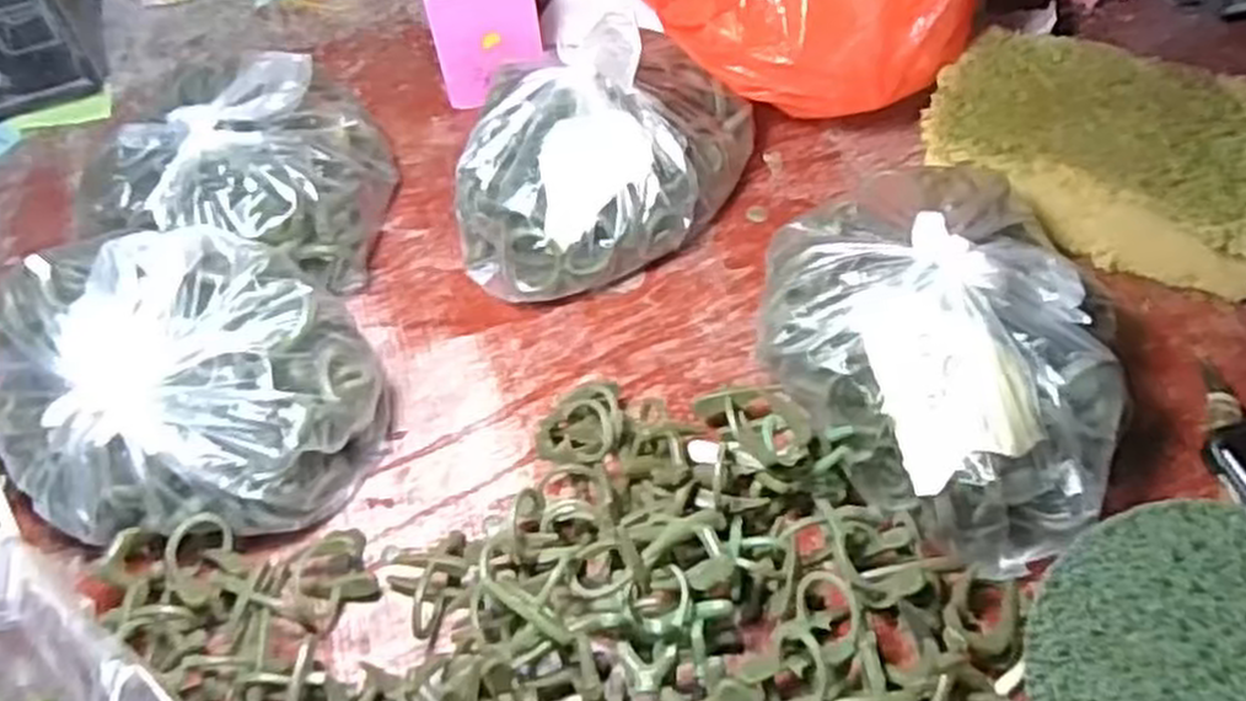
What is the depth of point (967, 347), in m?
0.294
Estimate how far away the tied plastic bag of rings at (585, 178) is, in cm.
37.8
